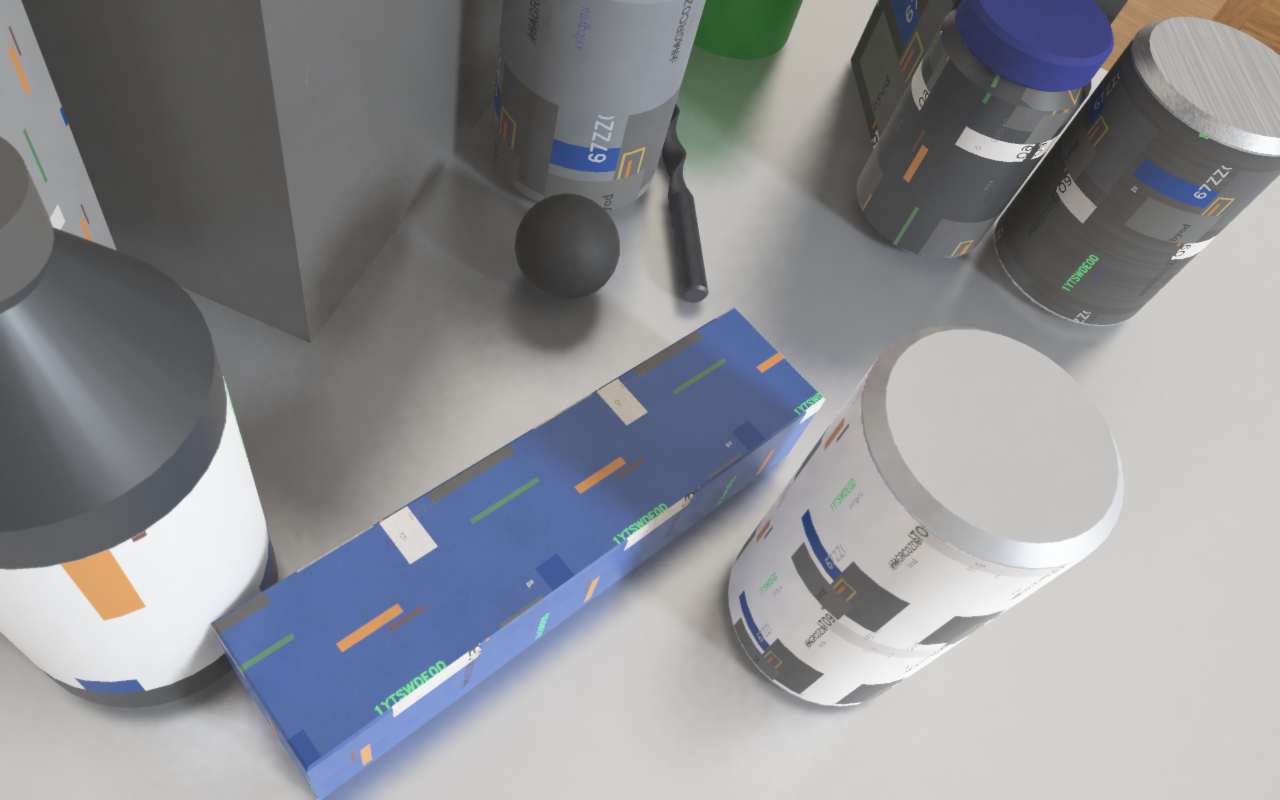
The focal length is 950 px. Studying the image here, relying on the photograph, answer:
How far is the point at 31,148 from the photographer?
24.1 cm

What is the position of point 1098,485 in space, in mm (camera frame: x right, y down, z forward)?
(106, 20, 220)

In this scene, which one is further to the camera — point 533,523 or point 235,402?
point 235,402

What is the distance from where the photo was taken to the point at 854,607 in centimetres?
24.7

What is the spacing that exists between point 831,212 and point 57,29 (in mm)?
299

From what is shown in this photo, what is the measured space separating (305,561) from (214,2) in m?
0.161

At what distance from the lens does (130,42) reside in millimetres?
252

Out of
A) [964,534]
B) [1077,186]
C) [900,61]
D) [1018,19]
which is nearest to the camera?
[964,534]

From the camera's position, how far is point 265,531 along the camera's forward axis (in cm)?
26.7

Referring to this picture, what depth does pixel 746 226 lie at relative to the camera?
0.415 m

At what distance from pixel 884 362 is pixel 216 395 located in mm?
151

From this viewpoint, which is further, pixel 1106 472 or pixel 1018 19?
pixel 1018 19

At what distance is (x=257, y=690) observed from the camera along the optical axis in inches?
9.34

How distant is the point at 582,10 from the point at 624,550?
176 millimetres

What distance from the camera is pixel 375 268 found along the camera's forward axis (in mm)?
363

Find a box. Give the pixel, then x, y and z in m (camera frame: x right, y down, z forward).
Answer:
(509,548), at (-0.037, 0.042, 0.271)

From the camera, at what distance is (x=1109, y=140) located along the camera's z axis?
36.3 cm

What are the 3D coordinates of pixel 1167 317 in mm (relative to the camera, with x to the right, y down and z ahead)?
(242, -38, 439)
